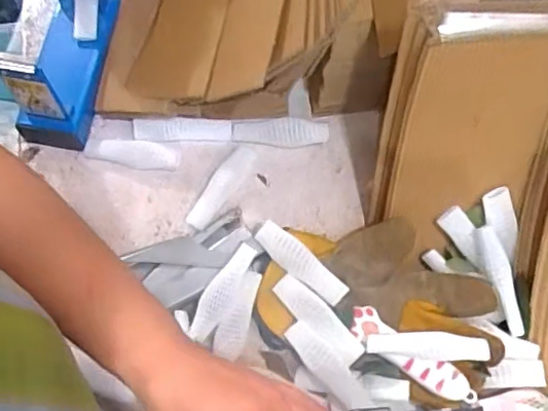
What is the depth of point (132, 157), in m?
0.581
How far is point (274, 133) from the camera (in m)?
0.586
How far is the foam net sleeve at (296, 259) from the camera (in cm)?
52.7
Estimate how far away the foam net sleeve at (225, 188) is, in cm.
57.8
